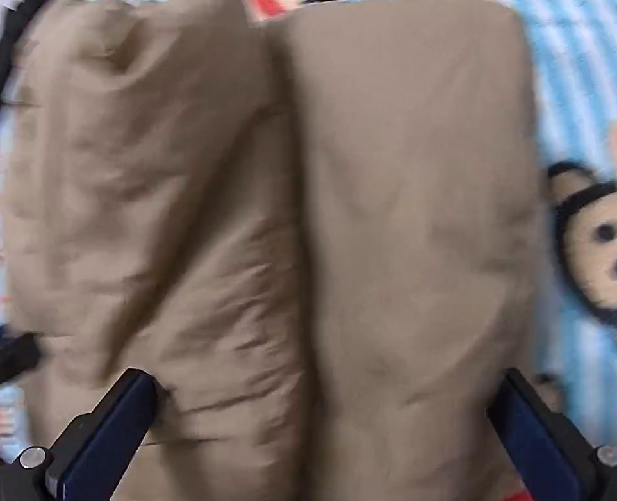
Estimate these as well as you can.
In camera coordinates, pixel (132, 104) has a depth of nine centimetres.
The camera is separated from pixel (316, 161) by twelve centimetres.
Pixel (378, 279) lies at roughly eleven centimetres from the camera.
From where the picture was taken, pixel (417, 54) is about eleven centimetres away.
From the viewpoint of this photo, pixel (616, 285) is twelve centimetres away.
